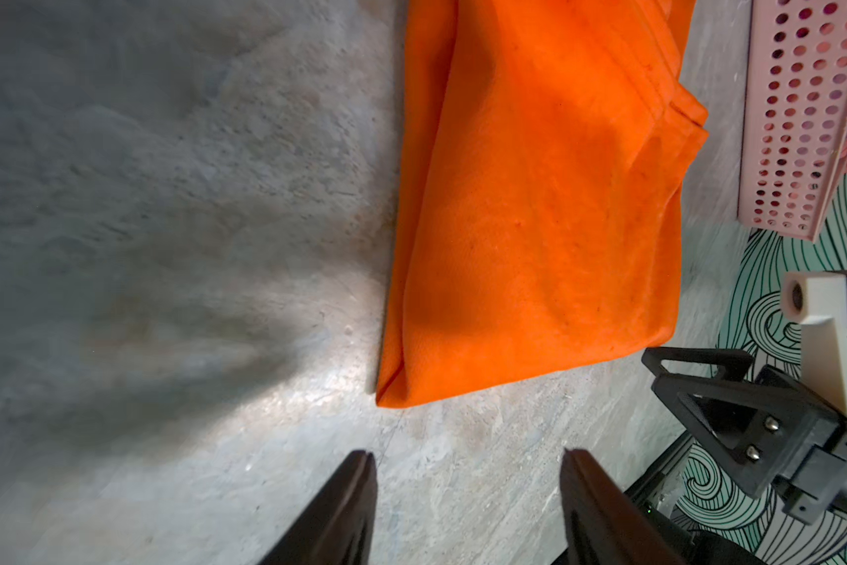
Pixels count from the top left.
Operator: How do I reposition the tool tip sideways and up or down so it's aimed at the pink perforated basket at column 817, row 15, in cm? No need to be exact. Use a full sentence.
Robot: Aligning the claw with the pink perforated basket in the tool frame takes 29 cm to the right and 15 cm up.
Operator: Work out how far the pink perforated basket is from the camera's viewpoint. In cm, please. No need to be exact. Use a full sentence.
Robot: Looking through the camera, the pink perforated basket is about 28 cm away.
